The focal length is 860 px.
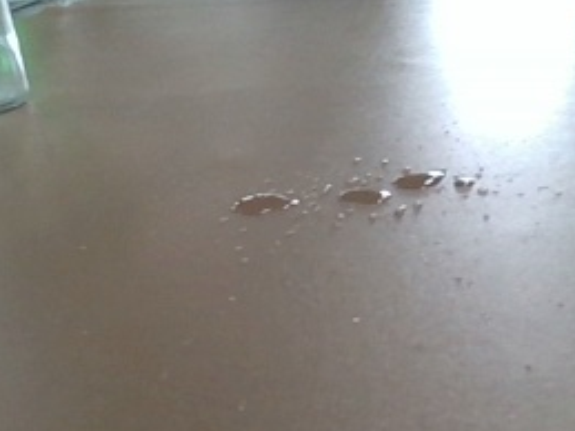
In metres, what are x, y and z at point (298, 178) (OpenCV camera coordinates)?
(0.006, -0.017, 0.424)

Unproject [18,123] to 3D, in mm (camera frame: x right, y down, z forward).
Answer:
(-177, -59, 584)

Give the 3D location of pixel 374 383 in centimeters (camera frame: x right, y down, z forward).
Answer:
(2.5, 4.9, 24.7)

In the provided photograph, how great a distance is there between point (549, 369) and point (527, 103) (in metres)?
0.30

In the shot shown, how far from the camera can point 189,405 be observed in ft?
0.81

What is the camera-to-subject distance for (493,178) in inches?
15.60

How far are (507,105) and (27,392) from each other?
345 millimetres

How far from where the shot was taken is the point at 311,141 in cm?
48.2

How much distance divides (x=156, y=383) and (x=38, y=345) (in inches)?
2.16

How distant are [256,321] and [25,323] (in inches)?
3.32

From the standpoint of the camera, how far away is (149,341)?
28.5 cm

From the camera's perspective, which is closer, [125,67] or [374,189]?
[374,189]

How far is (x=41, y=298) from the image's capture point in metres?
0.33

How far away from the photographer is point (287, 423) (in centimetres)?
23.3

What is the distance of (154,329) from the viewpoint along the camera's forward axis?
29.3 centimetres

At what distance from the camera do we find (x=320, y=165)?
0.44 m

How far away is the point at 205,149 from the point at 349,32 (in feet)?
1.08

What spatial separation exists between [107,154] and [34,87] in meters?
0.22

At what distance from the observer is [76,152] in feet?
1.67
